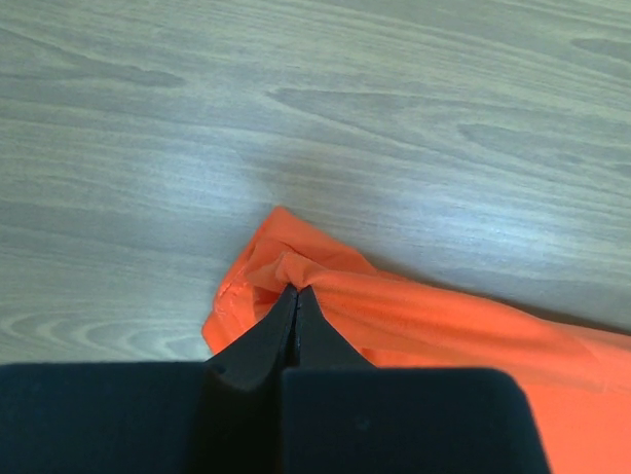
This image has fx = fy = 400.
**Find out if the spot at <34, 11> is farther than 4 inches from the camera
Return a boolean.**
True

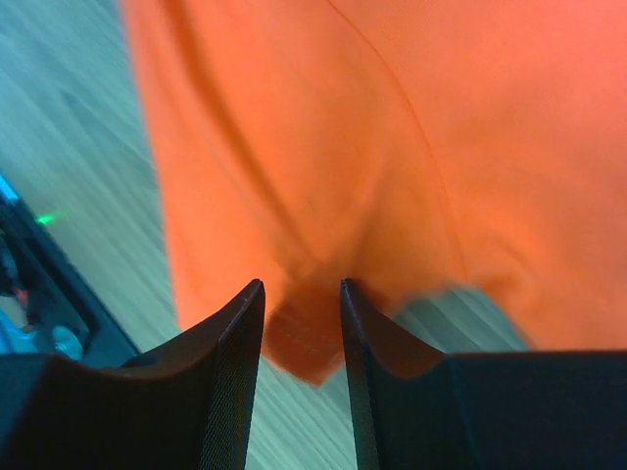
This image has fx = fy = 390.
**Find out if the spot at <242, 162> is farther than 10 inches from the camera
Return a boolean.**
False

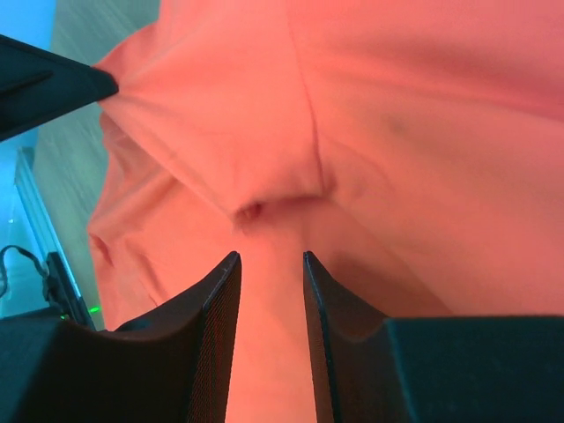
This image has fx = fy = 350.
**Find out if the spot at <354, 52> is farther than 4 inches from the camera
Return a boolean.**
True

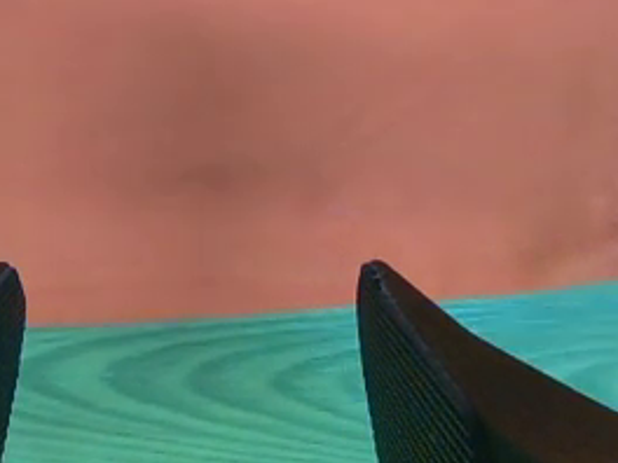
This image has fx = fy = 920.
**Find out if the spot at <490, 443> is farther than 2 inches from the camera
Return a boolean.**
True

